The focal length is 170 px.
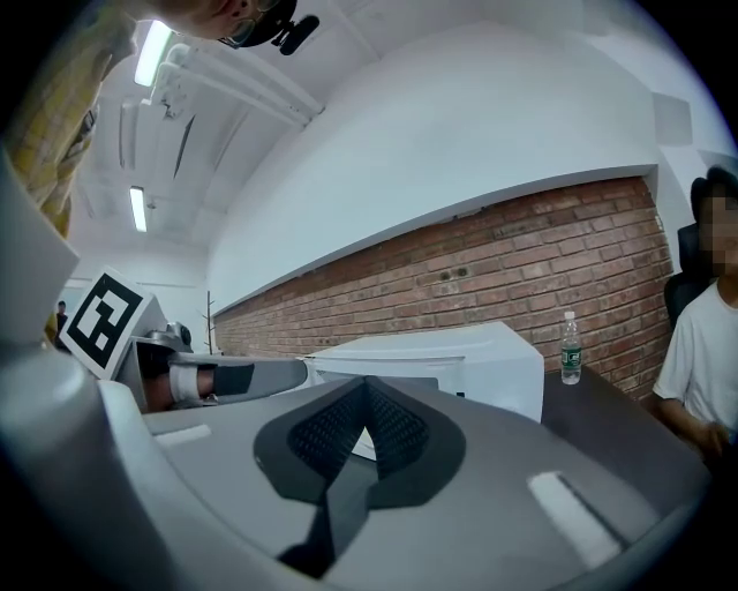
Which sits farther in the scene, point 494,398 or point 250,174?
point 250,174

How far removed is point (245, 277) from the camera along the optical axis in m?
1.540

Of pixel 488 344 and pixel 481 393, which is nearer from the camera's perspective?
pixel 481 393

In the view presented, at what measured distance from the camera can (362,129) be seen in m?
0.807

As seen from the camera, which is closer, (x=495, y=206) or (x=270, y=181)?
(x=495, y=206)

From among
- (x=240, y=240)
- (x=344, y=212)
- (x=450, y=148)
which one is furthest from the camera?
(x=240, y=240)

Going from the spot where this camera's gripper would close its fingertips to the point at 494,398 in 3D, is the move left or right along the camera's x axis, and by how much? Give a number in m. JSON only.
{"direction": "right", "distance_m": 0.163}

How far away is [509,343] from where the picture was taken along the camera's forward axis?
219 mm

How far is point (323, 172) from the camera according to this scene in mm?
957

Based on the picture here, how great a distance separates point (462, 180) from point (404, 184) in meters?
0.243

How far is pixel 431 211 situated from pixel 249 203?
206.0 centimetres

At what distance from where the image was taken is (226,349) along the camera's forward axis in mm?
2354

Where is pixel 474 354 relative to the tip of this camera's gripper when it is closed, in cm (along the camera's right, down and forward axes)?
(15.0, 3.4, 10.5)

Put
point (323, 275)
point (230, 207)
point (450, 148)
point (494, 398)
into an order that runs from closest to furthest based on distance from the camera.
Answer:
1. point (494, 398)
2. point (450, 148)
3. point (323, 275)
4. point (230, 207)

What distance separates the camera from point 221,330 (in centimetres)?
249.5

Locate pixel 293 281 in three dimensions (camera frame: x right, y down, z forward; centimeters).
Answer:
(-58.4, -8.1, 126.5)

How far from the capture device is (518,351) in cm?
17.7

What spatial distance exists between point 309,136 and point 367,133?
680 millimetres

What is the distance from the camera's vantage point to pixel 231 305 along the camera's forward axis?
6.145ft

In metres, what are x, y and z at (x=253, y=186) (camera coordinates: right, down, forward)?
(-1.395, -1.256, 1.666)

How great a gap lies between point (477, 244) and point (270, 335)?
5.546 ft

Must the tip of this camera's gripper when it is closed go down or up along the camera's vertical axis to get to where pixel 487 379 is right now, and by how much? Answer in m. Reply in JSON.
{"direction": "down", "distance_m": 0.057}

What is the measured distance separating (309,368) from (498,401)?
38.1cm

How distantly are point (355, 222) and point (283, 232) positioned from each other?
67.4 centimetres

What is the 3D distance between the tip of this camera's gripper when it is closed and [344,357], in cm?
24.9

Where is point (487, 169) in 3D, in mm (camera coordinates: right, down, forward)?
(430, -450, 491)

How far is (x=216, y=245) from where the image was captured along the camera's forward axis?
8.413 ft
